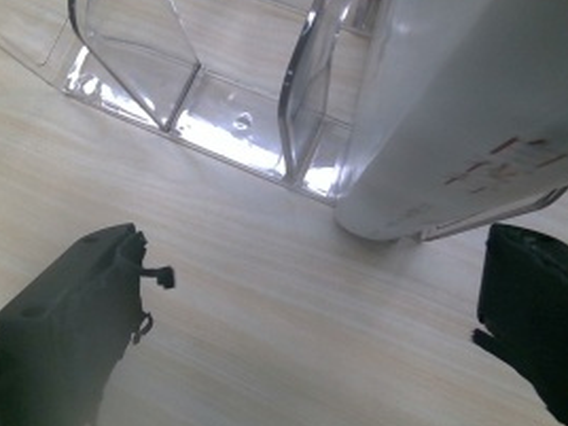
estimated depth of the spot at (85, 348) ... 72 mm
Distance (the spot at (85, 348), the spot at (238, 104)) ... 217 mm
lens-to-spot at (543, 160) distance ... 84 mm
